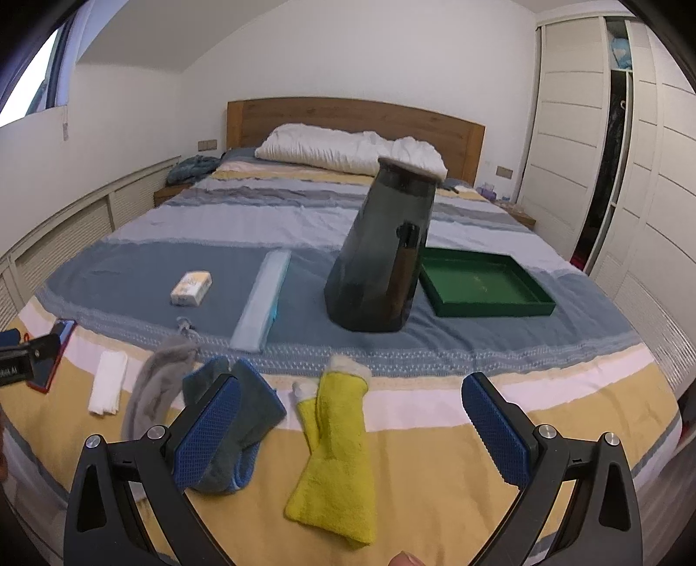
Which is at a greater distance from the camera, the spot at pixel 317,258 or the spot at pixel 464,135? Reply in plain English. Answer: My answer is the spot at pixel 464,135.
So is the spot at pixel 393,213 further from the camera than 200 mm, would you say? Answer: yes
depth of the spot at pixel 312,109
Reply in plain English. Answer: I'd estimate 1472 mm.
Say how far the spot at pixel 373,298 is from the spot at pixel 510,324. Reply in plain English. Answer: Roughly 282 mm.
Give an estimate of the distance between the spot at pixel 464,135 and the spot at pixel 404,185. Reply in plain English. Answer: roughly 1775 mm
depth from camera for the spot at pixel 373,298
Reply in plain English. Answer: Roughly 364 mm from the viewpoint.
